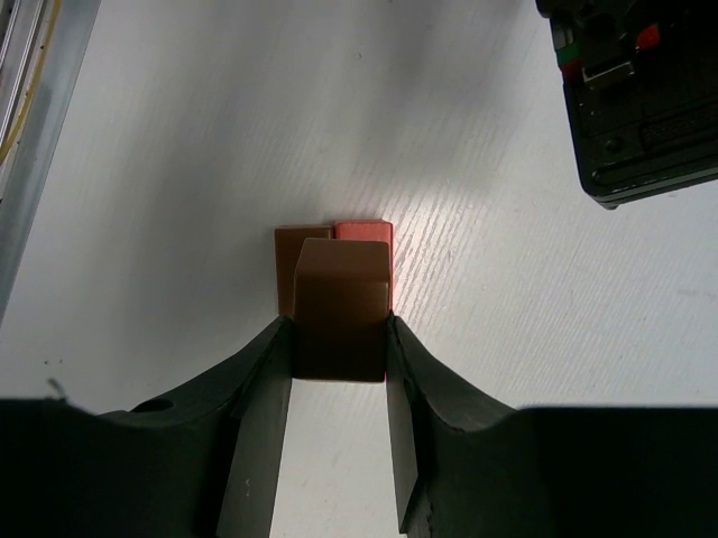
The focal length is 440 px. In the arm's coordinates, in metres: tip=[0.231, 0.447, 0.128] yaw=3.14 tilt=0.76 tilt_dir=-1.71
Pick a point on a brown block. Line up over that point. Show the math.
Brown block: at (342, 277)
Spot straight below the gripper: (340, 324)
Offset right in the picture ≈ -0.001 m
Offset up in the picture ≈ 0.017 m
Picture right, in the arm's axes = (cos(yaw), sin(yaw)) = (cos(3.14), sin(3.14)) = (-1.000, 0.002)
Picture up, in the arm's axes = (-sin(yaw), cos(yaw)) = (-0.002, -1.000)
Move = offset right × picture right + offset up × picture up = -0.001 × (-1.000, 0.002) + 0.017 × (-0.002, -1.000) = (0.001, -0.017) m
Target = tip + move = (0.231, 0.447) + (0.001, -0.017) = (0.232, 0.430) m
Length of the move = √(0.001² + (-0.017)²) = 0.017 m
Lined up before the move (within 0.02 m)? 0.017 < 0.02, so yes
